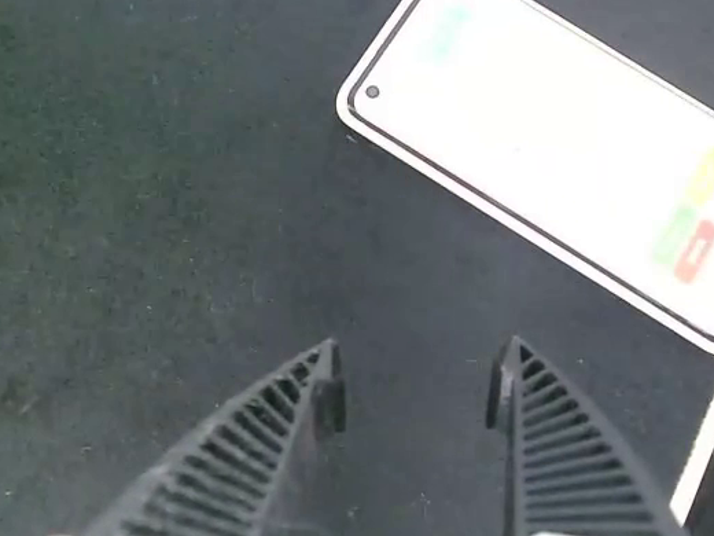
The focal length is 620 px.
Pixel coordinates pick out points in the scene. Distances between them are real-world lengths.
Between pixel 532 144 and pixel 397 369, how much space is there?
0.299 feet

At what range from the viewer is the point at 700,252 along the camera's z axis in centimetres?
21.2

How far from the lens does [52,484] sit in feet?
0.662

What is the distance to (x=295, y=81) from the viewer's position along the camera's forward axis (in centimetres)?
22.2

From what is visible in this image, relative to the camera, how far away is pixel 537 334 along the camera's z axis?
20.9cm

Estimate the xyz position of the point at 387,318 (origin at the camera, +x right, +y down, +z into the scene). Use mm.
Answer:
(10, 17, 210)

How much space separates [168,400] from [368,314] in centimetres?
7.1

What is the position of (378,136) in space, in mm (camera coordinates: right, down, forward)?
(7, -46, 218)

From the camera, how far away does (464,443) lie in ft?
0.668

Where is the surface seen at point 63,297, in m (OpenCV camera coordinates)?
(-0.097, 0.010, 0.210)

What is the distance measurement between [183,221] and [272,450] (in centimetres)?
12.8

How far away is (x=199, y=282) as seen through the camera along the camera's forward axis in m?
0.211

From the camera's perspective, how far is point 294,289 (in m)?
0.211

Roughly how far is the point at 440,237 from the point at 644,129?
8.2cm

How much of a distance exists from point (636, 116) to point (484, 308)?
0.289 feet

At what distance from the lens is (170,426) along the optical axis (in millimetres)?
204

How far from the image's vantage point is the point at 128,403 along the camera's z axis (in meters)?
0.205

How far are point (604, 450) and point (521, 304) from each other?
4.52 inches
